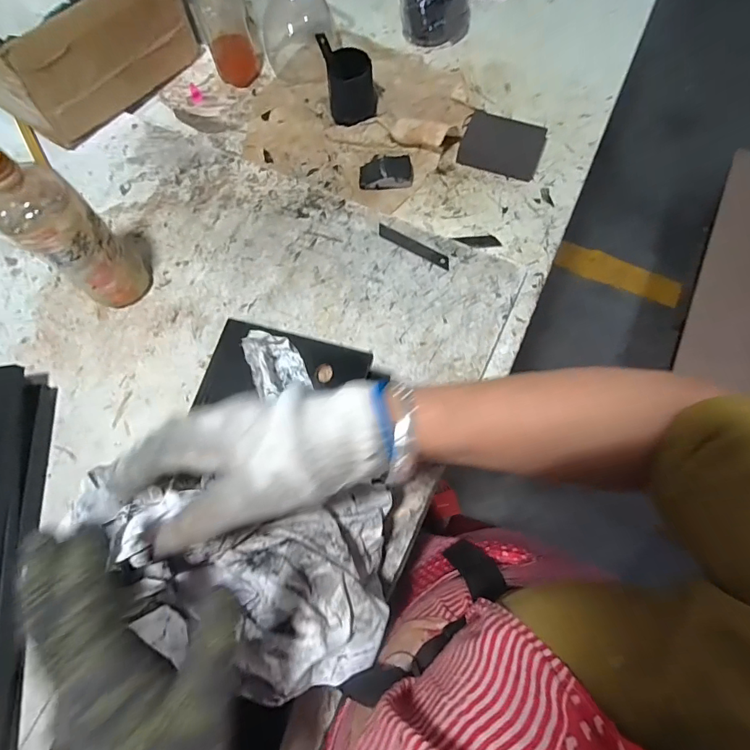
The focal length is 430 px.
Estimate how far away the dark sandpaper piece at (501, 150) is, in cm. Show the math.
Edge pixels: (462, 136), (541, 158)
Physical span: about 10.5 cm
Span in pixels = sqrt((541 - 462)^2 + (158 - 136)^2) = 82 px
Distance from the camera = focal length * physical span / span in pixels = 430 * 10.5 / 82 = 55.1 cm
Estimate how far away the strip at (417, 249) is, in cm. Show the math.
Edge pixels: (378, 229), (449, 265)
Physical span: about 9.5 cm
Span in pixels = sqrt((449 - 378)^2 + (265 - 229)^2) = 80 px
Distance from the camera = focal length * physical span / span in pixels = 430 * 9.5 / 80 = 51.1 cm
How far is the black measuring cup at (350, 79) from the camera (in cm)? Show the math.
Edge pixels: (323, 33), (343, 125)
Physical span: about 12.1 cm
Span in pixels = sqrt((343 - 323)^2 + (125 - 33)^2) = 94 px
Distance from the camera = focal length * physical span / span in pixels = 430 * 12.1 / 94 = 55.4 cm
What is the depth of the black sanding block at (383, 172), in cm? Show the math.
Edge pixels: (359, 173), (413, 172)
Physical span: about 7.0 cm
Span in pixels = sqrt((413 - 359)^2 + (173 - 172)^2) = 54 px
Distance from the camera = focal length * physical span / span in pixels = 430 * 7.0 / 54 = 55.7 cm
